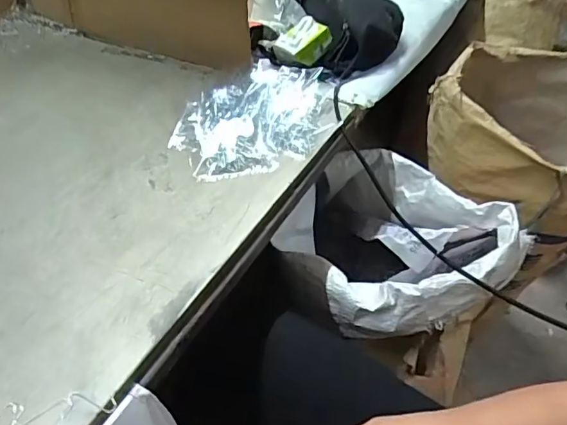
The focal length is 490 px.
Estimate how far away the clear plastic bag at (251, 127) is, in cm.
60.6
